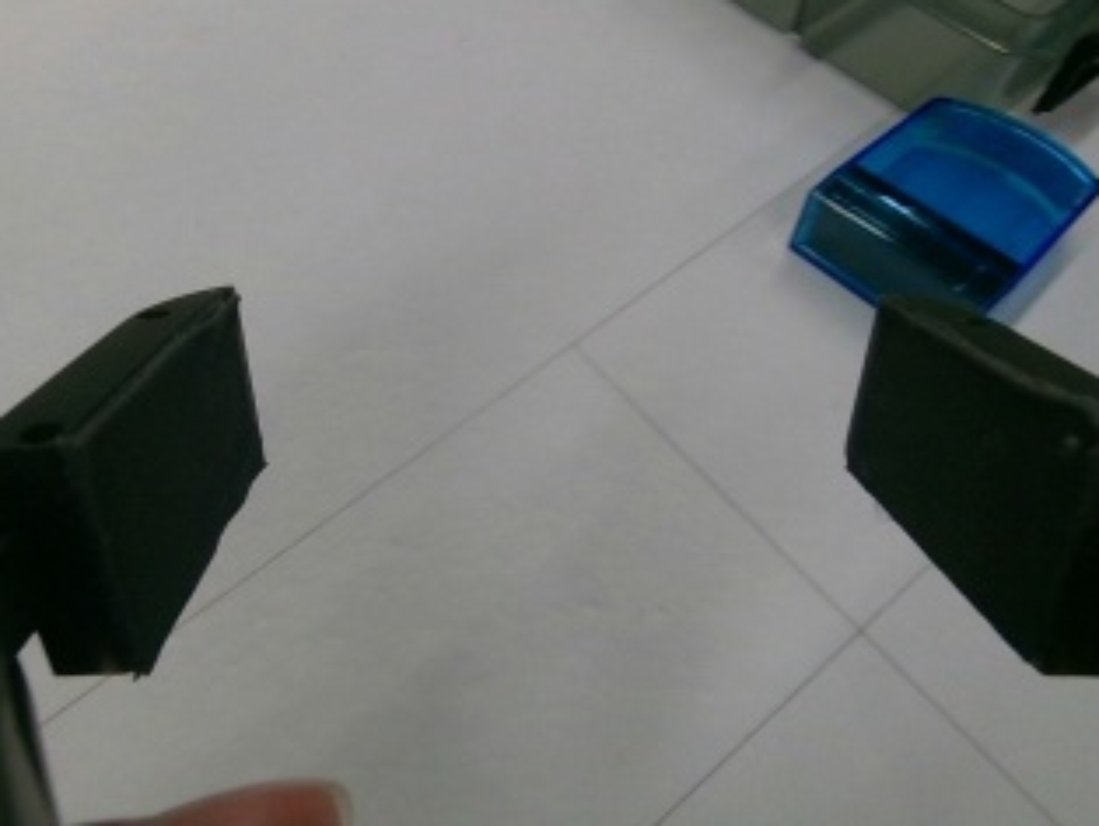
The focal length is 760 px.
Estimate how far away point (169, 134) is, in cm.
24.8
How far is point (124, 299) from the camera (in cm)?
21.6
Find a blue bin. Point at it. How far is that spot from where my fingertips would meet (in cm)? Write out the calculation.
Where the fingertips would meet: pixel (537, 373), depth: about 10.8 cm
Blue bin: pixel (950, 201), depth: about 19.3 cm
Ahead = object depth - fingertip depth = 19.3 - 10.8 = 8.5 cm
Right of the fingertips: about 10.9 cm
Down from the fingertips: about -4.8 cm
Total distance = sqrt(ahead^2 + right^2 + down^2) = sqrt(8.5^2 + 10.9^2 + (-4.8)^2) = 14.6 cm
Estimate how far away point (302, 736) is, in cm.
15.7
